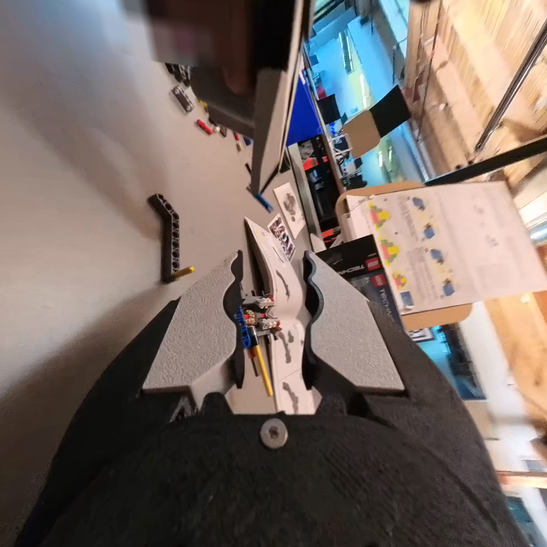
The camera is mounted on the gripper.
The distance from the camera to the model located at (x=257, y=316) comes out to 228 millimeters.
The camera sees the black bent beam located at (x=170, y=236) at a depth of 166 millimeters.
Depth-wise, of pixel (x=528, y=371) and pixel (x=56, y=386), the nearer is pixel (x=56, y=386).
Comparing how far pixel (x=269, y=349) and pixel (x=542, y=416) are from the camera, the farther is pixel (x=542, y=416).
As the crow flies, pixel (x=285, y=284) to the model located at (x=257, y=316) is 77 millimeters.
